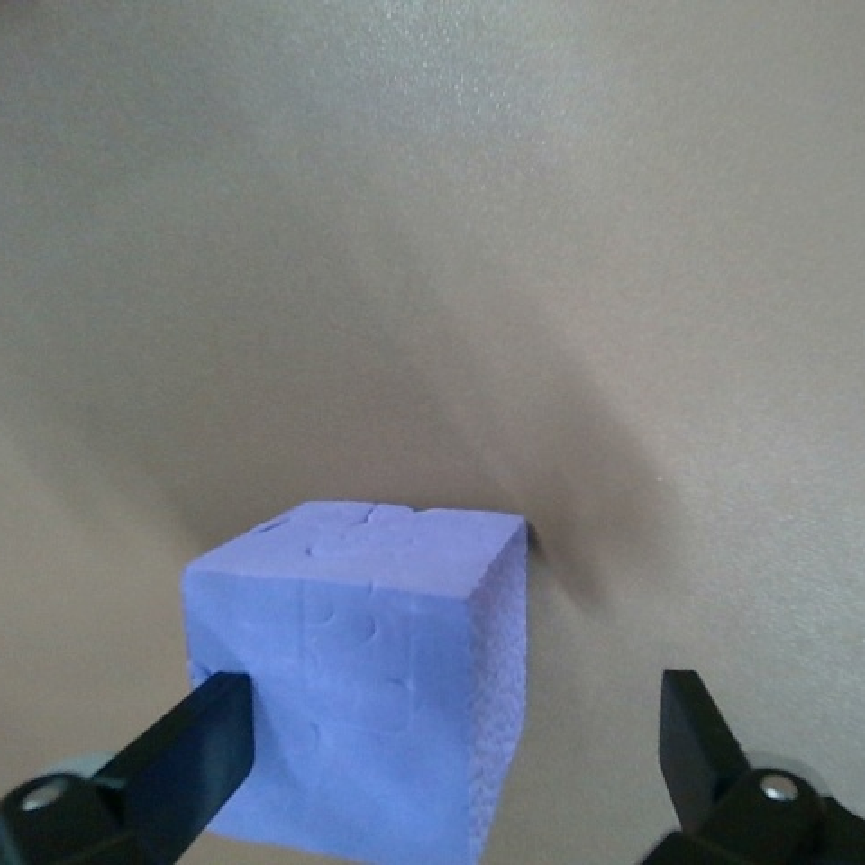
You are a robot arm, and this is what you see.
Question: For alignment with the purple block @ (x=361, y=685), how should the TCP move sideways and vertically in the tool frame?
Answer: 0.017m left, then 0.016m up

